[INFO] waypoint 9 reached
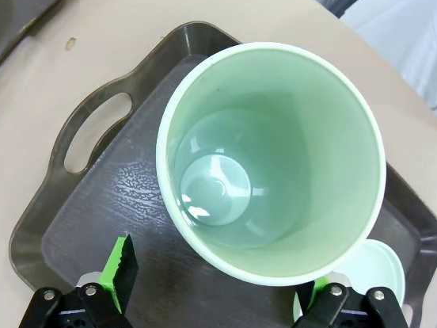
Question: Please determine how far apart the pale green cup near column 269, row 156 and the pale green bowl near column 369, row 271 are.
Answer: About 6.5 inches

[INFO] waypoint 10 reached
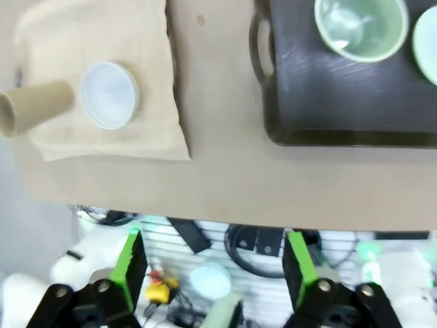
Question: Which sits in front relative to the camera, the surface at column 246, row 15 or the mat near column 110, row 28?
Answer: The surface at column 246, row 15

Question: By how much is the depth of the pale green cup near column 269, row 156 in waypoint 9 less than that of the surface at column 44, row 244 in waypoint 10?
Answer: 83.4 inches

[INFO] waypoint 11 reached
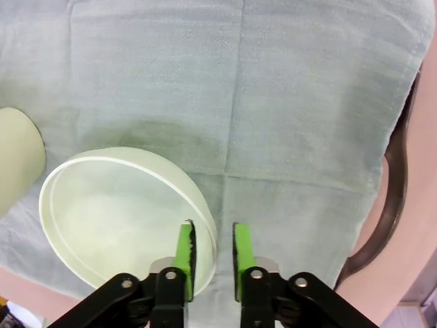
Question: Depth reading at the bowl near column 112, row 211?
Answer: About 7.0 inches

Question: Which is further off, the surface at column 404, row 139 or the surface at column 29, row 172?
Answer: The surface at column 29, row 172

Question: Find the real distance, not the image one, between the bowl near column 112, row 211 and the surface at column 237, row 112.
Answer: About 4.0 inches

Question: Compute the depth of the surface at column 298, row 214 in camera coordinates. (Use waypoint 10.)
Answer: About 19.0 inches

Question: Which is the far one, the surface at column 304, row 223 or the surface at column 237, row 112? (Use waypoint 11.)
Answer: The surface at column 304, row 223

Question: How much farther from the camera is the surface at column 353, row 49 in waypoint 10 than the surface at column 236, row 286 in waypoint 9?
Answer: 4.3 inches

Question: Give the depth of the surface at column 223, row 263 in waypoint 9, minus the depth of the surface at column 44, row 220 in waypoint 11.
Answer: -2.8 inches

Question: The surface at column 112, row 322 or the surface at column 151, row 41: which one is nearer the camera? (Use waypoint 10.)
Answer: The surface at column 112, row 322

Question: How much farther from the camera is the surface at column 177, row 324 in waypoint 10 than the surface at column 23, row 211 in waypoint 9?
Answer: 24.9 inches

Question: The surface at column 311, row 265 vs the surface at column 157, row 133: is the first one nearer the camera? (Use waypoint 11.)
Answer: No

